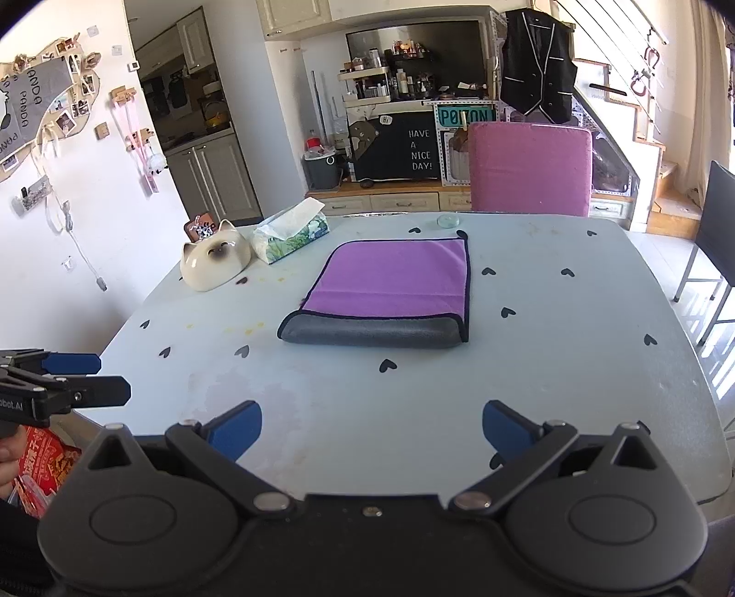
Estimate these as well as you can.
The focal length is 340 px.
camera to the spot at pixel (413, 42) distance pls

Around 162.8 cm

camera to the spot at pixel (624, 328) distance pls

Around 45.7 cm

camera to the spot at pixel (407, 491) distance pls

Around 35.1 cm

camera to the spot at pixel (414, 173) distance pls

Around 223.0 cm

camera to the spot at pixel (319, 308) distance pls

Around 61.0 cm

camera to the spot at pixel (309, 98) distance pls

Around 227.2 cm

